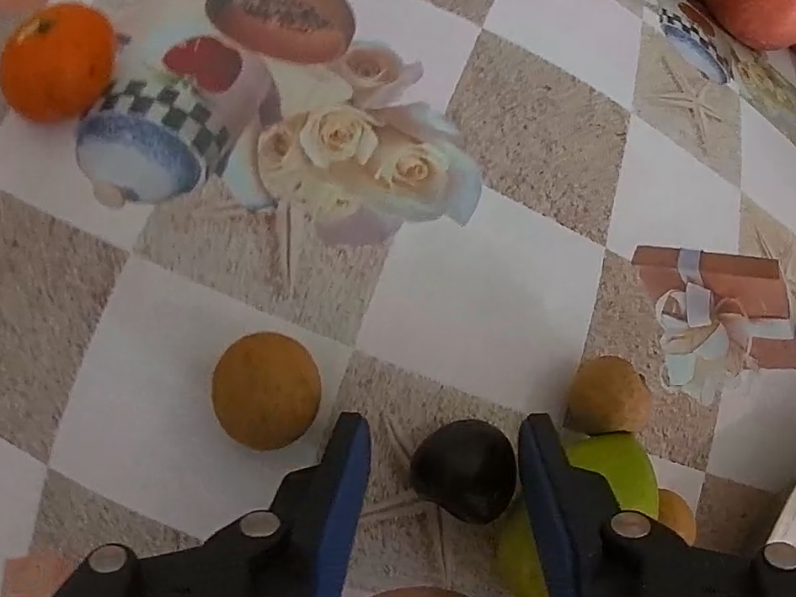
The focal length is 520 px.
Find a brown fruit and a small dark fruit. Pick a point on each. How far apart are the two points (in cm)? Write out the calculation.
Brown fruit: pixel (264, 387), depth ~ 10.5 cm
Small dark fruit: pixel (465, 463), depth ~ 11.7 cm
Gap in the image plane ~ 4.8 cm
Depth gap = 11.7 - 10.5 = 1.2 cm
Distance = sqrt(gap in the image plane**2 + depth gap**2) = sqrt(4.8**2 + 1.2**2) = 4.9 cm
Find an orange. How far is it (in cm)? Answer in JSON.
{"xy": [58, 56], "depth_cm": 9.8}
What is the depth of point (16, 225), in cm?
10.9
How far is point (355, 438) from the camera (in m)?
0.106
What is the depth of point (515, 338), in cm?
15.0
